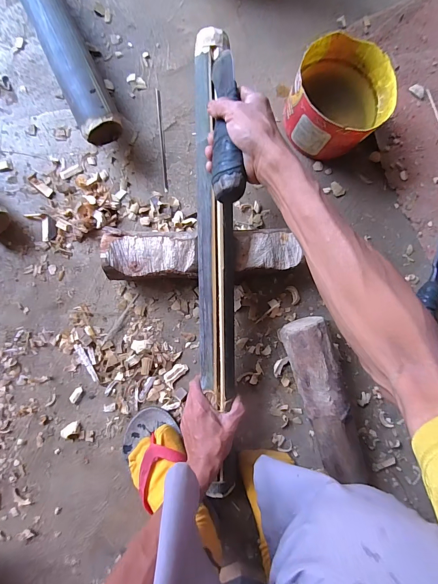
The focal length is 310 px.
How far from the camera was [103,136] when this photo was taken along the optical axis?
48.1 centimetres

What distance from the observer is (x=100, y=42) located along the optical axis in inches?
20.57

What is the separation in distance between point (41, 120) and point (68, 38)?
127 mm

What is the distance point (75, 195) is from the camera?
1.680 ft

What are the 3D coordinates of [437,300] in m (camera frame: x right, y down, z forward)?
(0.361, 0.015, 0.518)

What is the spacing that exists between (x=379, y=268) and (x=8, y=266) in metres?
0.528

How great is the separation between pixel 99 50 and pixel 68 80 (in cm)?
12.2

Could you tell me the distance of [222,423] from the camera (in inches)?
17.45

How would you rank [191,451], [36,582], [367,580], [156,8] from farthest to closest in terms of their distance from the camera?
[156,8]
[36,582]
[191,451]
[367,580]

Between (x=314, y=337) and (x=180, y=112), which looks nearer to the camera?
(x=314, y=337)

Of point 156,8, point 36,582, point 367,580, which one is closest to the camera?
point 367,580

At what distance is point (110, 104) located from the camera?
0.460m

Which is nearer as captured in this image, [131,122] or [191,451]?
[191,451]

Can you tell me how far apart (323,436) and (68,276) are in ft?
1.553

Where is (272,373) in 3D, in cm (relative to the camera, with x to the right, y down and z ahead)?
(8.9, 13.6, 52.6)

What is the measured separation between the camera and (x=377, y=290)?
26.0 centimetres

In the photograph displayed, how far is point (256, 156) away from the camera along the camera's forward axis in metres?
0.315

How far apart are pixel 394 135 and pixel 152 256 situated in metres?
0.480

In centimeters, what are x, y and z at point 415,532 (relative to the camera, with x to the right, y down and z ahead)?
(10.7, 13.2, 17.1)

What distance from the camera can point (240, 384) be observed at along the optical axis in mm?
523

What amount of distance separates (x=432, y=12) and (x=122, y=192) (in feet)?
2.126

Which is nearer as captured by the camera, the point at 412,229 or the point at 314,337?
the point at 314,337

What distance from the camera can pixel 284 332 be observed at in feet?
1.617
